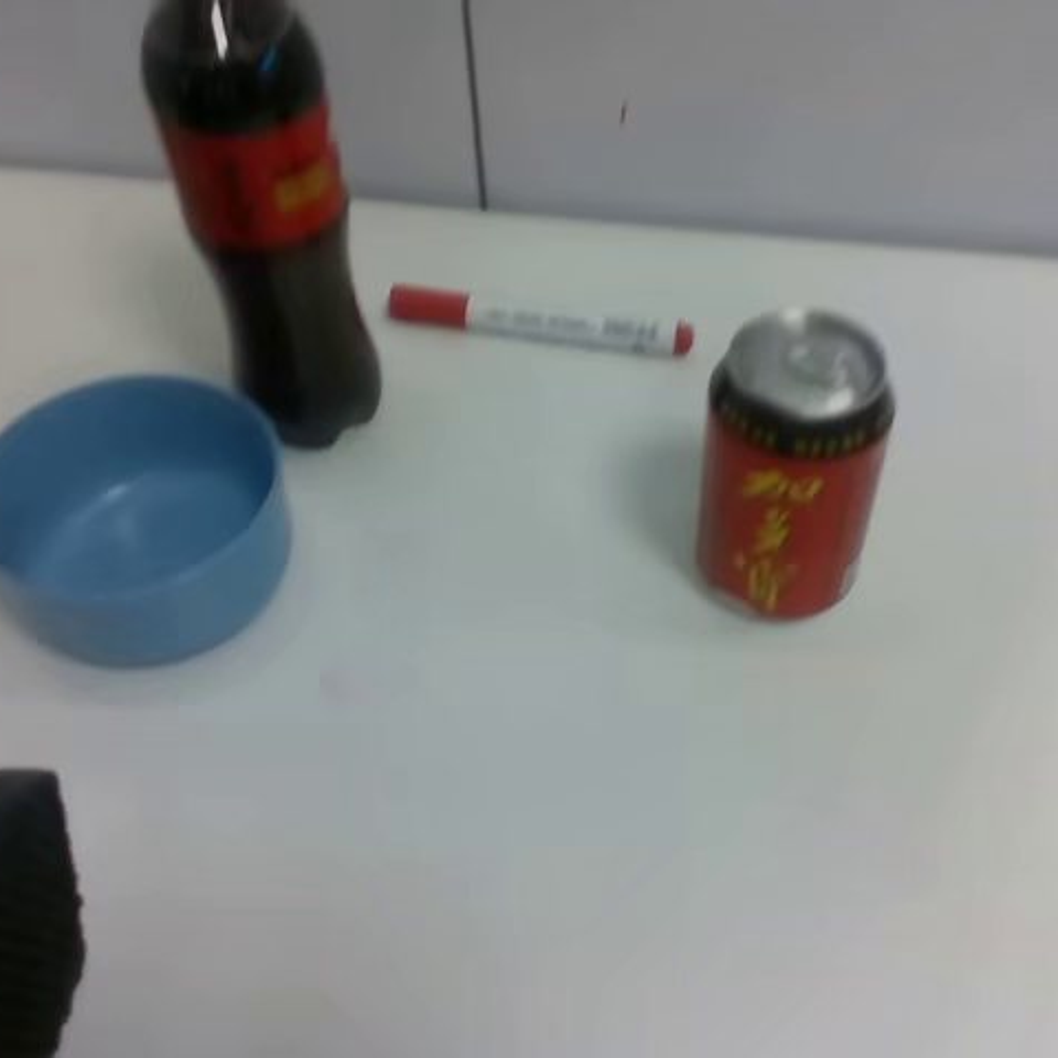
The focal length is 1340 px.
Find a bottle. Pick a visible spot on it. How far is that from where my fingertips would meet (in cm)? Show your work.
Where the fingertips would meet: at (634, 864), depth: about 12.0 cm
Bottle: at (232, 67), depth: about 44.3 cm
Ahead = object depth - fingertip depth = 44.3 - 12.0 = 32.3 cm
Right of the fingertips: about -12.5 cm
Down from the fingertips: about -18.1 cm
Total distance = sqrt(ahead^2 + right^2 + down^2) = sqrt(32.3^2 + (-12.5)^2 + (-18.1)^2) = 39.1 cm
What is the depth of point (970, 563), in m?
0.566
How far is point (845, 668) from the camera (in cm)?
52.7
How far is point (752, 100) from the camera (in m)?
0.663
